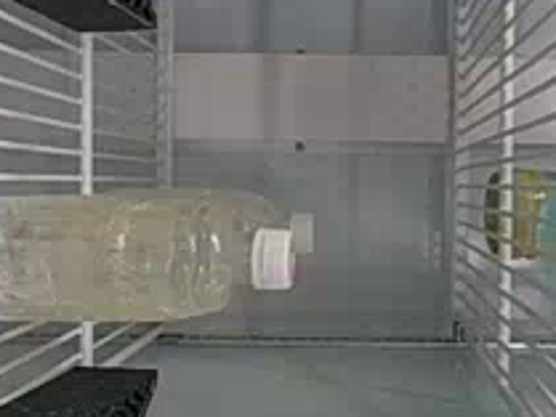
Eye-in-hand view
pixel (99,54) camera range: 0.569 metres.
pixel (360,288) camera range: 0.578 metres.
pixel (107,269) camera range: 0.285 metres.
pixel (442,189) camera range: 0.564 metres.
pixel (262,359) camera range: 0.504 metres.
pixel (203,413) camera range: 0.395 metres.
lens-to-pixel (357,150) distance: 0.568 metres.
